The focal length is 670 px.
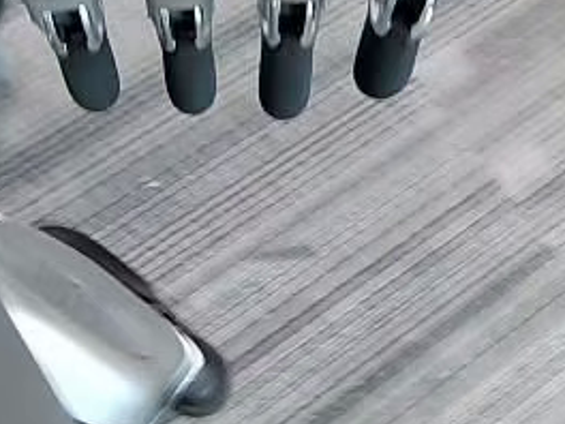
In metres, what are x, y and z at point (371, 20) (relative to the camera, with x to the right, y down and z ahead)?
(0.019, -0.041, 0.153)

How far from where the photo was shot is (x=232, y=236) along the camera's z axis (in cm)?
49.9

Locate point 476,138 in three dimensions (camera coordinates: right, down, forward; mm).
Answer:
(152, -57, 565)

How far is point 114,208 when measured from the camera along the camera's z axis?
1.572ft

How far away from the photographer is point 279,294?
0.498m

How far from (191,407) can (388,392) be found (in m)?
0.149

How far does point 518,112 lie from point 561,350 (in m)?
0.192

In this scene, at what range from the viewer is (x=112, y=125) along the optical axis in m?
0.495

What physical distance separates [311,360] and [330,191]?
0.427 feet

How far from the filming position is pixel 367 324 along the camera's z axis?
0.509 metres

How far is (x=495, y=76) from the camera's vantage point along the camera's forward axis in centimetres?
58.2

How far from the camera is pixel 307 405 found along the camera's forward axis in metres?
0.484

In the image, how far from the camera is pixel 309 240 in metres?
0.513

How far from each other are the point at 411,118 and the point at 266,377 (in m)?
0.236

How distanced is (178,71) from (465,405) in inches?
16.75

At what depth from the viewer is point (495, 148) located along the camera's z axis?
0.566m

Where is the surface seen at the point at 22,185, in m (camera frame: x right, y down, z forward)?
(-0.184, -0.019, 0.463)
